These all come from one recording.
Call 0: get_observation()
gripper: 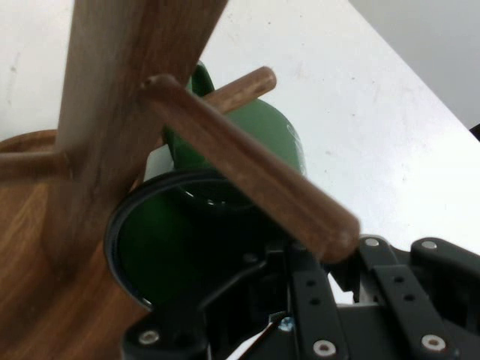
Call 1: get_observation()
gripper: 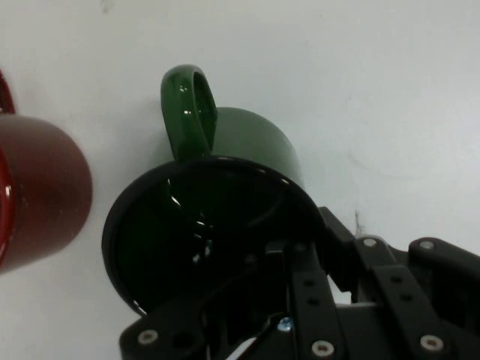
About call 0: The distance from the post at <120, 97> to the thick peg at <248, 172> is 42 millimeters.
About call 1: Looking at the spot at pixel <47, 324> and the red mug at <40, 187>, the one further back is the spot at pixel <47, 324>.
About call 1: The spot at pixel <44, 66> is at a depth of 270 millimeters.
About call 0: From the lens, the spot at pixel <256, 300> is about 145 millimeters away.
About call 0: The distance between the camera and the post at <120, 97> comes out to 108 millimeters.
